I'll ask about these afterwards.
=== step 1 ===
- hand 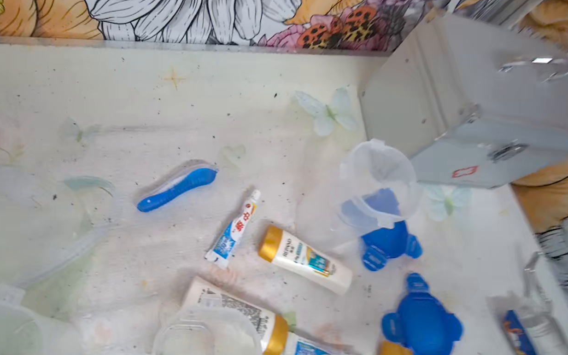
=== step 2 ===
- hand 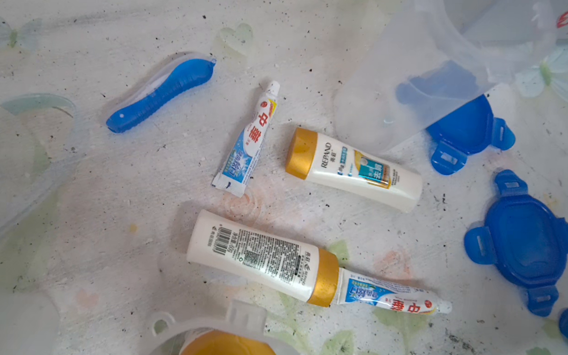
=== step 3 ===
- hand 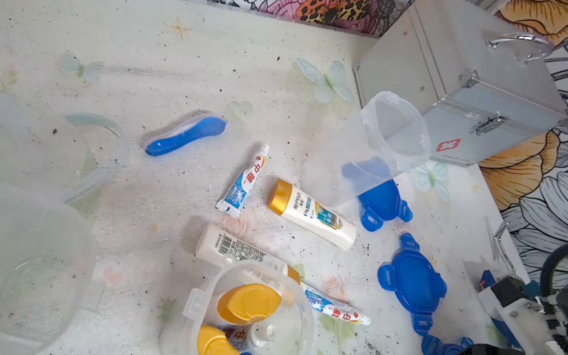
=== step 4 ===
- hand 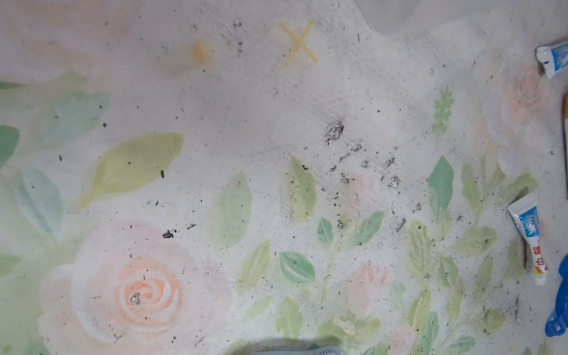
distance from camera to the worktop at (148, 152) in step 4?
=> ~16.8 centimeters
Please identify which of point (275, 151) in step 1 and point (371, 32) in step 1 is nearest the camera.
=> point (275, 151) in step 1
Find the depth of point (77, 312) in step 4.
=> ~15.8 centimeters
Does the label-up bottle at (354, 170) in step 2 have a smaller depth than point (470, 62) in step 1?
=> yes
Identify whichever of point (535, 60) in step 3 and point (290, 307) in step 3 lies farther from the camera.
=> point (535, 60) in step 3
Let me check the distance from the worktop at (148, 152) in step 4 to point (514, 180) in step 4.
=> ~34.2 centimeters
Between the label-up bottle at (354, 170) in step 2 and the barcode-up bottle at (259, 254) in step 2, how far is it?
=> ~10.6 centimeters
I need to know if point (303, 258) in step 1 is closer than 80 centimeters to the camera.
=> yes
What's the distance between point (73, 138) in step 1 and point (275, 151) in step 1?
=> ~25.9 centimeters
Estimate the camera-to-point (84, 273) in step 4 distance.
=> ~15.8 centimeters
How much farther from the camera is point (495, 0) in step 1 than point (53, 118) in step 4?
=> 50.1 centimeters
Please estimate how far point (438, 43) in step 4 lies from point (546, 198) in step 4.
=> ~22.5 centimeters
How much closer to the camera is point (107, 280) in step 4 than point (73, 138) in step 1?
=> 18.2 centimeters
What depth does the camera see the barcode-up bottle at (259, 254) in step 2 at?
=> ~22.5 centimeters
